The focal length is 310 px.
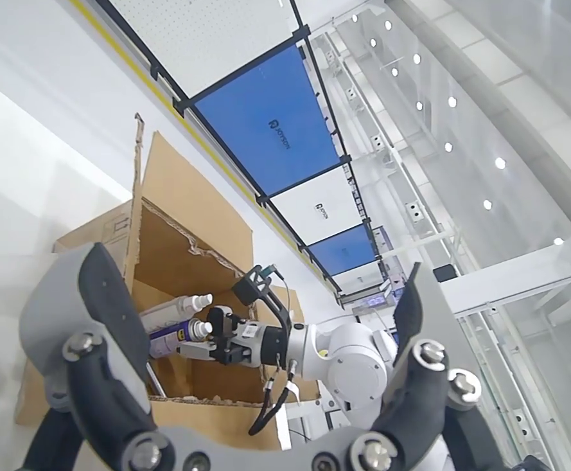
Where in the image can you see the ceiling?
(485, 74)

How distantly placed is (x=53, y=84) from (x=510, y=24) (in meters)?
6.251

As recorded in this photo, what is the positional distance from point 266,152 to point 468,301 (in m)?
4.464

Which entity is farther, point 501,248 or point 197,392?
point 501,248

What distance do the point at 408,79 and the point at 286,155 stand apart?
542.2 cm

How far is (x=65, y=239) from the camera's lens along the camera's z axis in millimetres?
408

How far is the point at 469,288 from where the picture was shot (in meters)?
5.460

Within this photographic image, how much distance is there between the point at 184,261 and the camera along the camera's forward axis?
0.497m

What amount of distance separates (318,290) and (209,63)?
363.3cm

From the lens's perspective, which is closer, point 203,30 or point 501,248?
point 203,30

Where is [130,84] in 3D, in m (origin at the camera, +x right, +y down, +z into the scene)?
(-1.052, -1.032, 2.026)

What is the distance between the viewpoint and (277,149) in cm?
315.5

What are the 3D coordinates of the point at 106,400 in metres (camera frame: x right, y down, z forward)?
(-0.041, 0.038, 0.063)

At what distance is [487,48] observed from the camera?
5.285 meters

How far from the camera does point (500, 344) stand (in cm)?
680.4

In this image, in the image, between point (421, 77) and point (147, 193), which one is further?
point (421, 77)

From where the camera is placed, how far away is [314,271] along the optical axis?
16.676 feet

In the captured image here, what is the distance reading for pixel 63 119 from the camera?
135.9 centimetres
